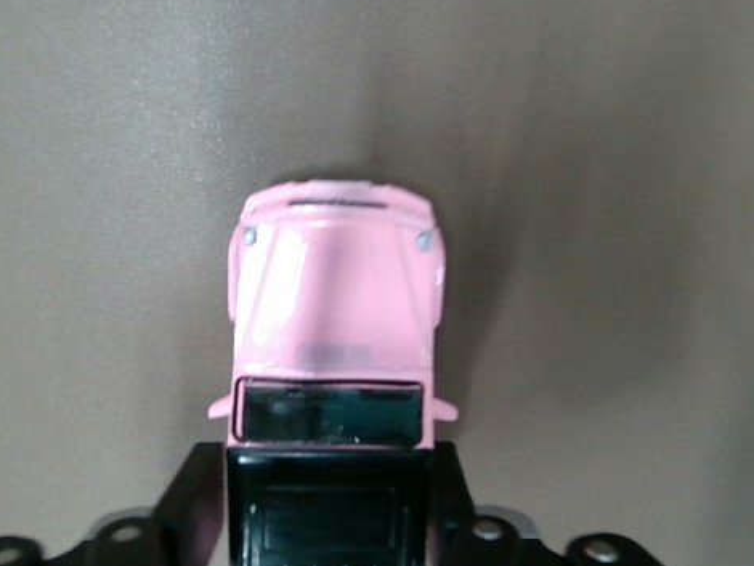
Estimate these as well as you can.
Operator: How wide is the pink jeep toy, for grasping purposes?
A: 7.4 centimetres B: 16.1 centimetres C: 10.9 centimetres D: 5.0 centimetres
Robot: D: 5.0 centimetres
Operator: How far away from the viewer does the pink jeep toy sit?
A: 9.5 centimetres B: 21.4 centimetres C: 32.1 centimetres D: 14.2 centimetres
Robot: D: 14.2 centimetres
